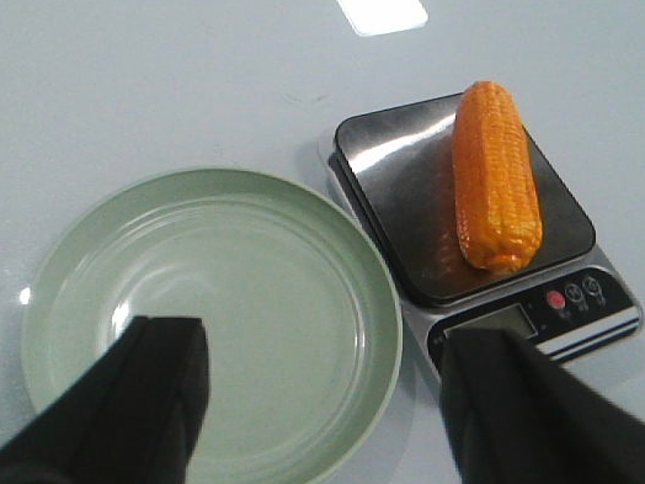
(1) Please report the distance between the lens and the spot at pixel (427, 436). Report lengths in cm.
Solution: around 33.8 cm
(2) Report the depth value at the spot at pixel (17, 246). Report lengths in cm.
Solution: around 35.9 cm
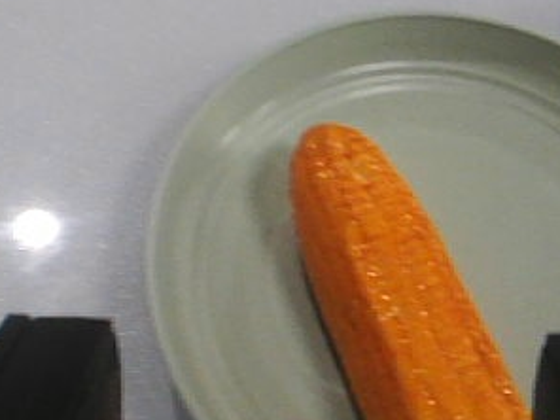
(3) Please report the distance between the lens and the spot at pixel (347, 103). Report lengths in cm.
Solution: around 34.5 cm
(4) Report the depth value at the spot at pixel (528, 131). Report lengths in cm.
Solution: around 34.4 cm
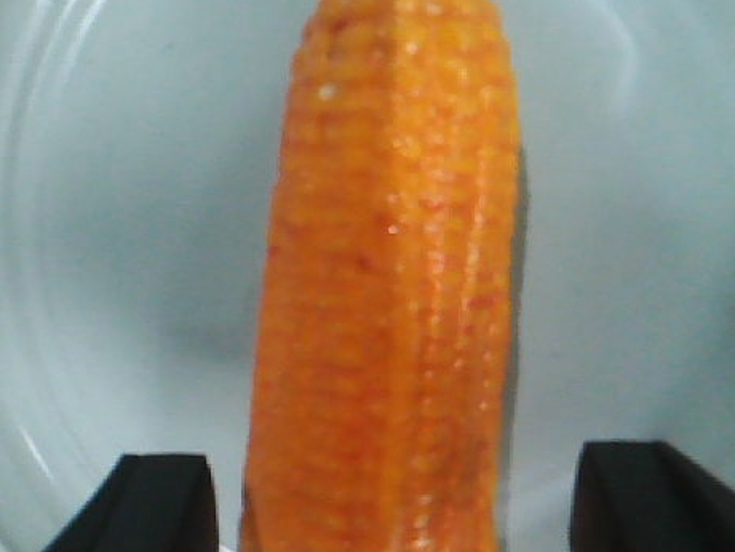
(5) Please report the distance between the lens and the spot at pixel (430, 58). Report lengths in cm.
Solution: around 11.6 cm
(6) Report the depth value at the spot at pixel (553, 216). Report lengths in cm.
Solution: around 15.0 cm
